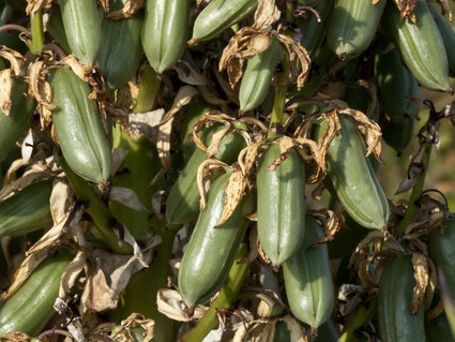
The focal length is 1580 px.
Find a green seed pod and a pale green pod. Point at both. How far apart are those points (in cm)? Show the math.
Green seed pod: pixel (211, 247), depth: about 92.0 cm
Pale green pod: pixel (281, 205), depth: about 89.6 cm
Offset in the image plane: about 4.6 cm
Depth offset = 92.0 - 89.6 = 2.4 cm
Distance = sqrt(offset in the image plane^2 + depth offset^2) = sqrt(4.6^2 + 2.4^2) = 5.2 cm
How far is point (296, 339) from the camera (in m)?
0.979
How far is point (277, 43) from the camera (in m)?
0.920
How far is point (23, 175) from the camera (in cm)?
100.1
